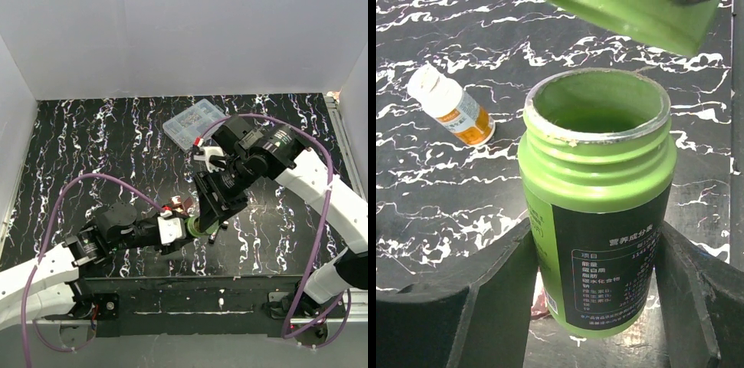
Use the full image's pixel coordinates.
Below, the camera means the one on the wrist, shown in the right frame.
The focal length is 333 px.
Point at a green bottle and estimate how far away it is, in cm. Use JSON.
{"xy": [598, 192], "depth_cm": 8.6}
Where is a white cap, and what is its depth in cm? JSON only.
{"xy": [425, 81], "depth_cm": 35.3}
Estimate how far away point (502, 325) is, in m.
0.092
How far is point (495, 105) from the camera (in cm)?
46.7
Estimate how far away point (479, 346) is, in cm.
7.4
